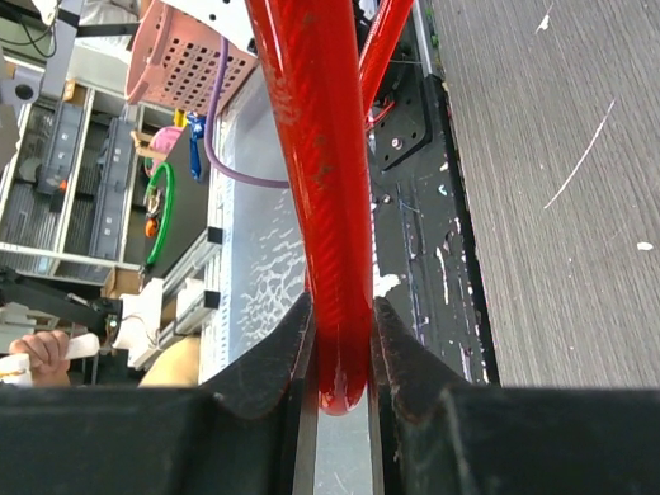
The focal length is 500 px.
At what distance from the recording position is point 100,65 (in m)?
3.96

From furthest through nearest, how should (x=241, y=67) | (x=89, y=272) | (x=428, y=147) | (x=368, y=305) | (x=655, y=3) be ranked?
(x=89, y=272), (x=241, y=67), (x=428, y=147), (x=655, y=3), (x=368, y=305)

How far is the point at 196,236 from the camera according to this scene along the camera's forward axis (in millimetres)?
1053

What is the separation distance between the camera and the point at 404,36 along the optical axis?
49.7 centimetres

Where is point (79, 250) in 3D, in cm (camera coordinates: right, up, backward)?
(-183.3, -2.2, -371.6)

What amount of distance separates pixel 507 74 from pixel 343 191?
1.145ft

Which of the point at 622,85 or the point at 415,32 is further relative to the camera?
the point at 415,32

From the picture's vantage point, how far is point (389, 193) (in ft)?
1.57

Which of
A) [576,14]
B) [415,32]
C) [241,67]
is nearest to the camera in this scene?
[576,14]

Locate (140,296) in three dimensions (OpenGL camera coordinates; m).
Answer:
(-0.387, -0.100, -1.036)

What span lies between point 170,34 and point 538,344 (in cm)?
73.7

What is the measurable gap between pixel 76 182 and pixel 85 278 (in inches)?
28.98

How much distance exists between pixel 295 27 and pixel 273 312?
58.6 centimetres

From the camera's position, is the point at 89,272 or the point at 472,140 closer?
the point at 472,140

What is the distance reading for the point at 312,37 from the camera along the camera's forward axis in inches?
2.78

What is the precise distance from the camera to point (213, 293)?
812mm

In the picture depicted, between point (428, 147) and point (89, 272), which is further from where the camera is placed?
point (89, 272)

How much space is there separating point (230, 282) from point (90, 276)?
334.7cm

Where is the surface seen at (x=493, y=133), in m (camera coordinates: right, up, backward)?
(0.128, 0.089, -0.383)

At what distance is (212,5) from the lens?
1.312 feet

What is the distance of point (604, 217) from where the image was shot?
29.2cm

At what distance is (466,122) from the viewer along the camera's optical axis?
41.1 cm

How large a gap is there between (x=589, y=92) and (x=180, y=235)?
99.6 cm
